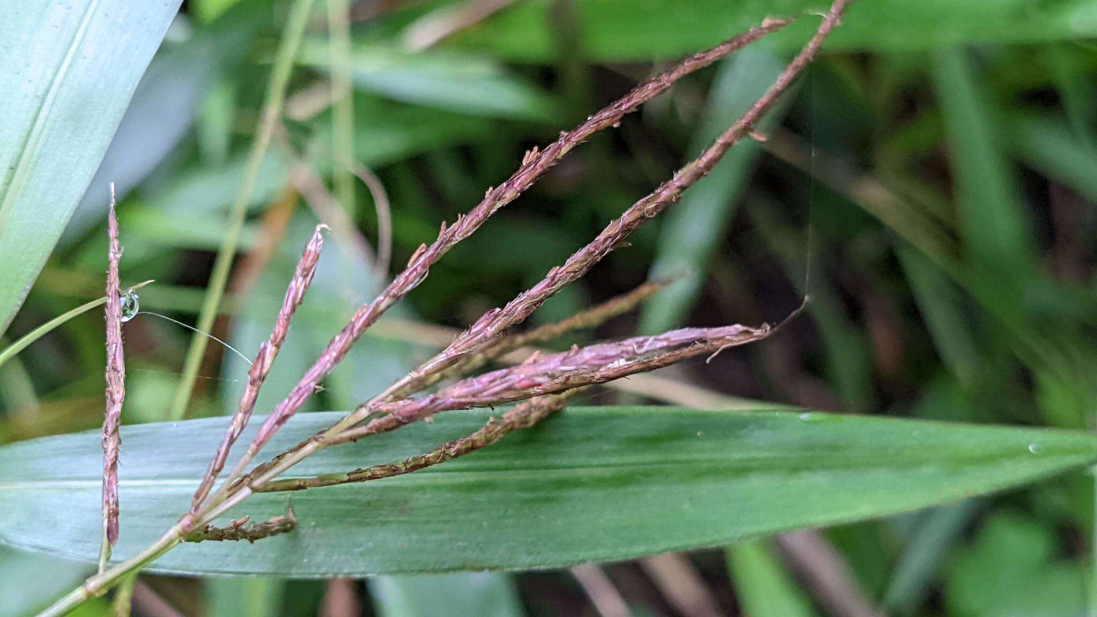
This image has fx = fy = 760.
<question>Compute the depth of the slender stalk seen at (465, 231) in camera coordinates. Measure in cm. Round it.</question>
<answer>8</answer>
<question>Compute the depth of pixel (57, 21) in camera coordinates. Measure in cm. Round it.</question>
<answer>11</answer>
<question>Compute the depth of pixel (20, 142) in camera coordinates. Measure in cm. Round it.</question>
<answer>11</answer>
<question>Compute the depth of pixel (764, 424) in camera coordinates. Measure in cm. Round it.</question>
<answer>11</answer>
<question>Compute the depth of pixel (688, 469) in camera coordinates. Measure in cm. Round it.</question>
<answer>11</answer>
